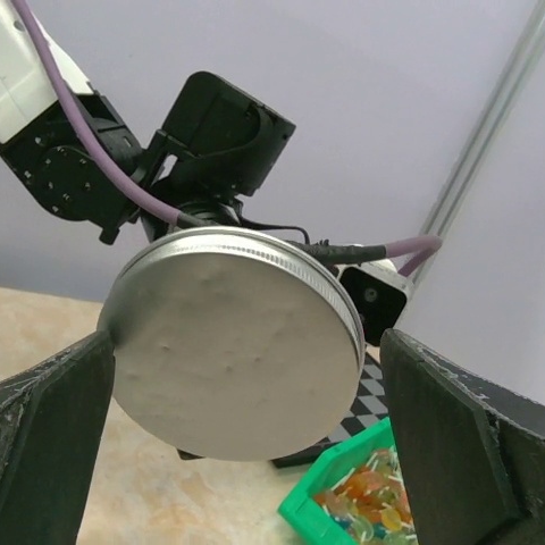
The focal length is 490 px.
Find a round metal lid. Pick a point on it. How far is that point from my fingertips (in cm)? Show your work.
Where the fingertips would meet: pixel (248, 343), depth ≈ 14.9 cm
Round metal lid: pixel (229, 317), depth ≈ 13.6 cm
Ahead = object depth − fingertip depth = 13.6 − 14.9 = -1.3 cm
Right of the fingertips ≈ -0.5 cm
Down from the fingertips ≈ -0.9 cm
Total distance = √(ahead² + right² + down²) = √((-1.3)² + (-0.5)² + (-0.9)²) = 1.7 cm
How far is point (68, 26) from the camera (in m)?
0.584
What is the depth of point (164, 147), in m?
0.300
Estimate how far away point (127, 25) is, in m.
0.603
